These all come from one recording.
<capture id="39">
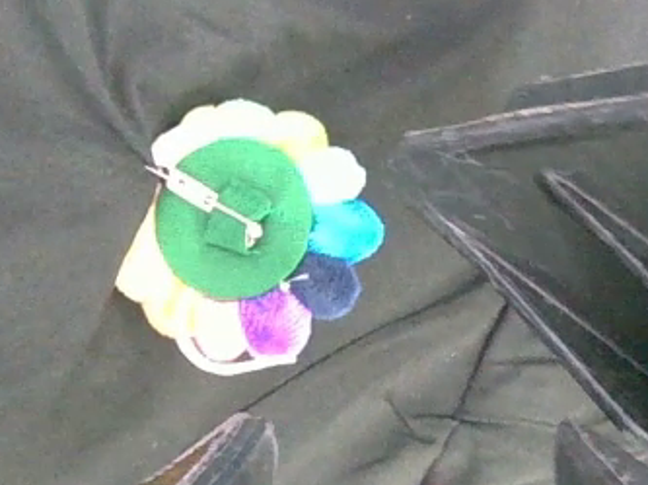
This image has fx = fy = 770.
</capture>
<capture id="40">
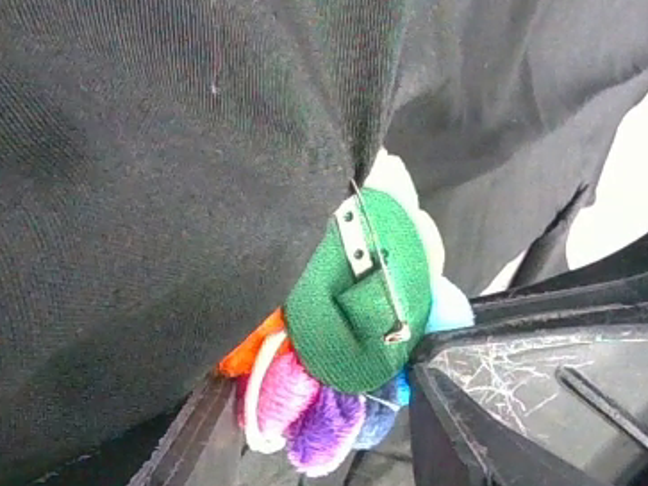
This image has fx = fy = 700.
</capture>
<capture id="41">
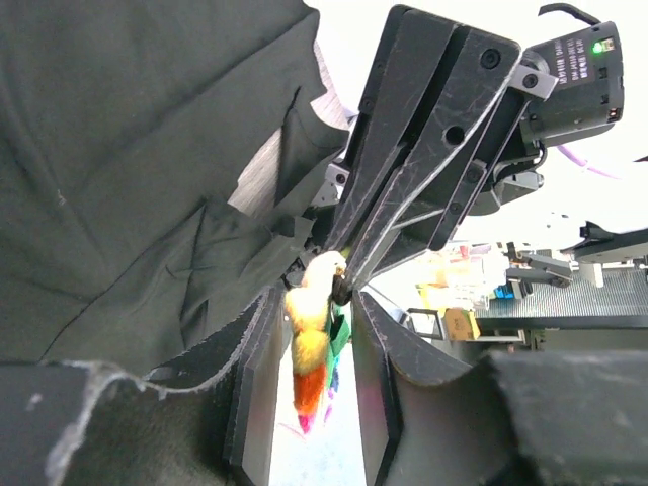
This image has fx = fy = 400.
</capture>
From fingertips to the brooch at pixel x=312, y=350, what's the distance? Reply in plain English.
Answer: About 0.021 metres.
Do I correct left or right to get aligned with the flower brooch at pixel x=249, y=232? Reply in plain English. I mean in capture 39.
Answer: Confirmed: left.
